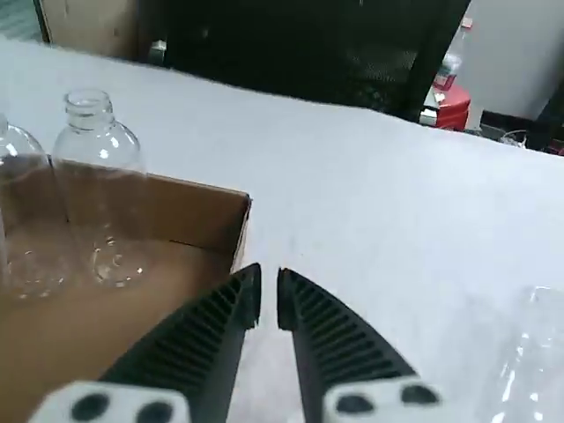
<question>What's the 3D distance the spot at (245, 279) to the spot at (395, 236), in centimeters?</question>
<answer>Just about 20.2 cm.</answer>
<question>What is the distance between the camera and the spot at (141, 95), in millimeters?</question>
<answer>Depth: 387 mm.</answer>
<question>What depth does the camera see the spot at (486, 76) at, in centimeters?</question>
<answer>Roughly 197.7 cm from the viewpoint.</answer>
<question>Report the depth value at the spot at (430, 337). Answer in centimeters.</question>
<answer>It's roughly 24.6 cm from the lens.</answer>
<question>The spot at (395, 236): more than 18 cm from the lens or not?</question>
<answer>Yes.</answer>
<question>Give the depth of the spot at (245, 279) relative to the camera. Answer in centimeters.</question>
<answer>That's 12.5 cm.</answer>
